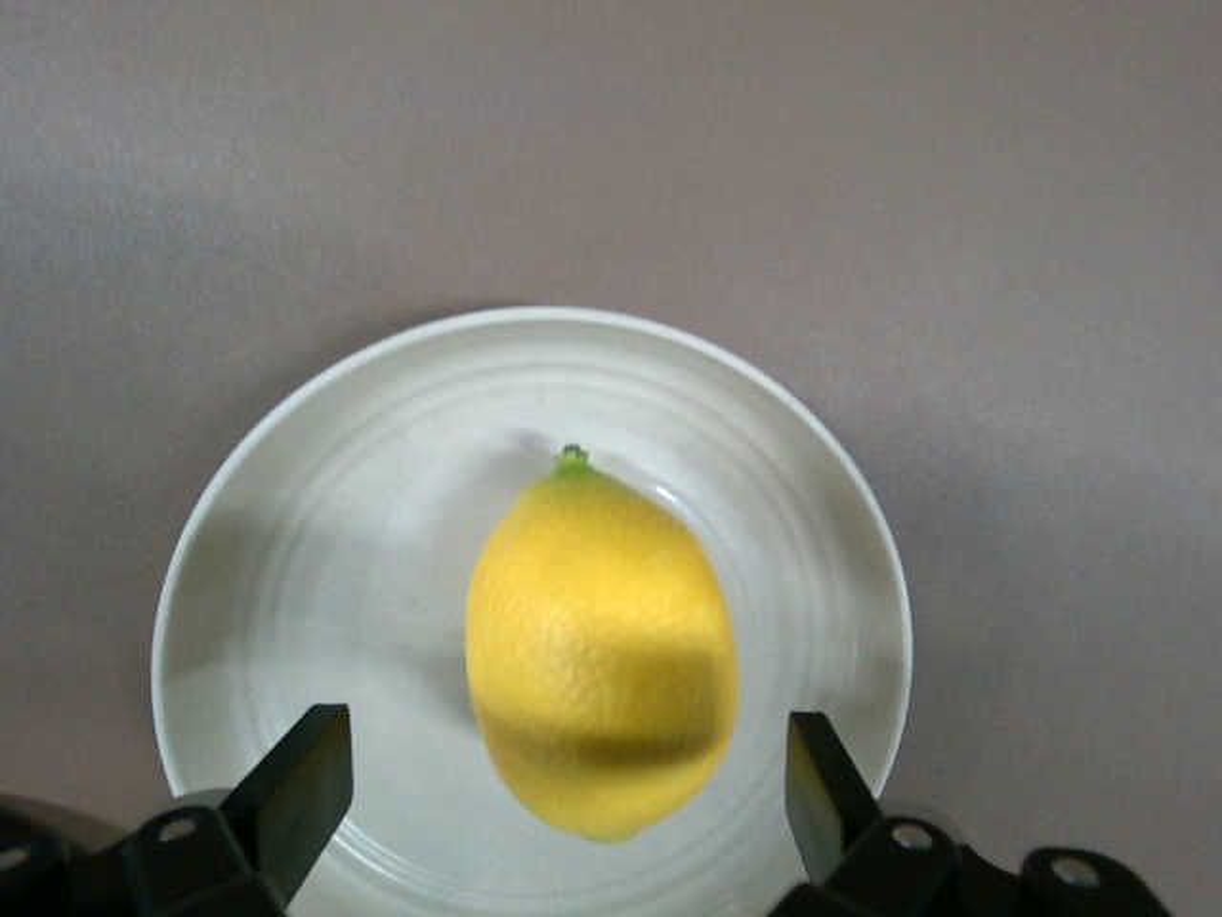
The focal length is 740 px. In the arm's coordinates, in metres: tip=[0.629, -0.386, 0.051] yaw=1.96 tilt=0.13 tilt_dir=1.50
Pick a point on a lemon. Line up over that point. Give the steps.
Lemon: at (600, 639)
Spot straight below the gripper: (570, 746)
Gap right in the picture: about 0.008 m
Gap up in the picture: about 0.025 m
Picture right, in the arm's axes = (cos(yaw), sin(yaw)) = (cos(1.96), sin(1.96)) = (-0.379, 0.925)
Picture up, in the arm's axes = (-sin(yaw), cos(yaw)) = (-0.925, -0.379)
Move = gap right * picture right + gap up * picture up = 0.008 * (-0.379, 0.925) + 0.025 * (-0.925, -0.379) = (-0.026, -0.002) m
Goal = tip + move = (0.629, -0.386) + (-0.026, -0.002) = (0.603, -0.388) m
Length of the move = sqrt((-0.026)^2 + (-0.002)^2) = 0.026 m
Lined up before moving (within 0.02 m)? 0.026 >= 0.02, so no
